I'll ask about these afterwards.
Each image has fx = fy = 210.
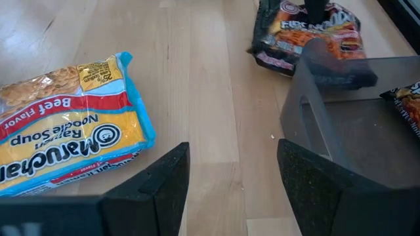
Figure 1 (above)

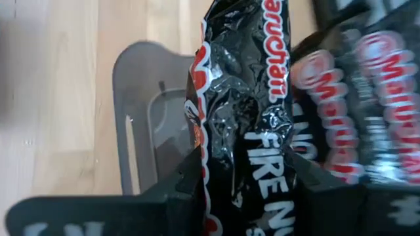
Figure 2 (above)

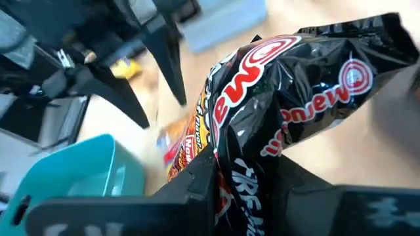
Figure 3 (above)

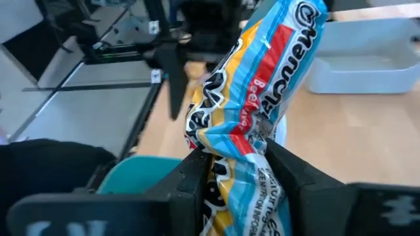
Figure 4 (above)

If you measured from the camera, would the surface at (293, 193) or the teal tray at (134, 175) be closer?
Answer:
surface at (293, 193)
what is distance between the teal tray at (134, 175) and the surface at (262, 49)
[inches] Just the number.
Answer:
11.0
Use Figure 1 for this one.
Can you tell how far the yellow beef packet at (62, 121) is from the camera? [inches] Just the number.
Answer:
7.3
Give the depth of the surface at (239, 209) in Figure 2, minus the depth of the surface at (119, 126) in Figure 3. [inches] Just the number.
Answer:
-15.0
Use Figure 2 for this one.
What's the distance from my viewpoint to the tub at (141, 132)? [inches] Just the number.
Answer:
7.9
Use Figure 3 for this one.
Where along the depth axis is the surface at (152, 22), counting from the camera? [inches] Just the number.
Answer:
7.9
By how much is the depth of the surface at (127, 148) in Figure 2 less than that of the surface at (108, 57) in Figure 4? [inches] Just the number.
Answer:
17.6
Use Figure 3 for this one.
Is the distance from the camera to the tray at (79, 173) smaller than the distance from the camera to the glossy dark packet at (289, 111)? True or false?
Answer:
False
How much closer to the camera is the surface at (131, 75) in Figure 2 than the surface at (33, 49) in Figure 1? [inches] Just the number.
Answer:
2.2
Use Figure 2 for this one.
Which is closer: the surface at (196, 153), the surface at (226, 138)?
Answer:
surface at (226, 138)
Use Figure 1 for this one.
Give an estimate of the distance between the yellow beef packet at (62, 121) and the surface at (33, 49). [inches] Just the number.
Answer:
5.9
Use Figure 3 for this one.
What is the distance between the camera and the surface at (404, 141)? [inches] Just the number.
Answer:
8.0
